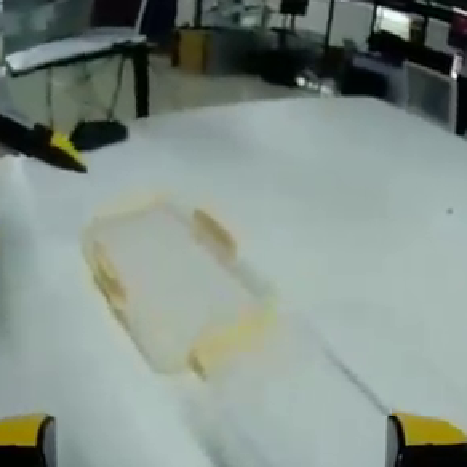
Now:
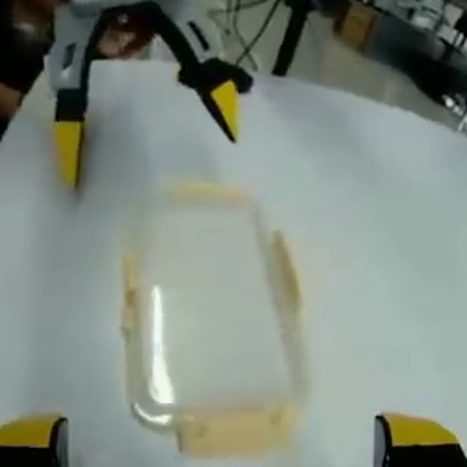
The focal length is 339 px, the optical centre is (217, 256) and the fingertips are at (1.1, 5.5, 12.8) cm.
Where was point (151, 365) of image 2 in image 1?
[146, 329]
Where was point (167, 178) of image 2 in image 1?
[93, 210]
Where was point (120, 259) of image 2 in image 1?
[89, 270]
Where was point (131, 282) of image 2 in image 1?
[110, 275]
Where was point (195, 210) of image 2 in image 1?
[125, 221]
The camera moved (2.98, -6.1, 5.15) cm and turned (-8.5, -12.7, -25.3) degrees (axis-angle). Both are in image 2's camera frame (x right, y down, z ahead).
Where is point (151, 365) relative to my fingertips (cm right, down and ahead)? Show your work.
Same point in image 1: (146, 329)
Lens distortion: small
With the camera's turn undone = (146, 329) rotated by (8.5, 12.7, 25.3) degrees = (208, 258)
Shift in y = 258 - 365 = -107 px
Pixels from centre = 258 - 256 = 2 px
Depth = (focal length * move down - pixels from centre * move ahead) / shift = (339 * (-6.1) - 2 * 5.15) / (-107) = (-2067.9 - 10.3) / (-107) = -2078.2 / (-107) = 19.4 cm
Right of the camera ~ -4.0 cm
Down from the camera ~ 6.5 cm
From the fingertips = (right, down, depth) - fingertips = (-4.0, 6.5, 19.4) - (1.1, 5.5, 12.8) = (-5.1, 1.0, 6.6) cm
Between the fingers? no
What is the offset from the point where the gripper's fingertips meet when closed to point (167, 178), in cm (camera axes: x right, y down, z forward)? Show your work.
Same point in image 1: (93, 210)
Lens distortion: too large to triangulate
Depth ~ 28.5 cm
Right of the camera ~ -4.4 cm
Down from the camera ~ -6.8 cm
From the fingertips = (right, down, depth) - fingertips = (-4.4, -6.8, 28.5) - (1.1, 5.5, 12.8) = (-5.5, -12.3, 15.7) cm
Between the fingers? no
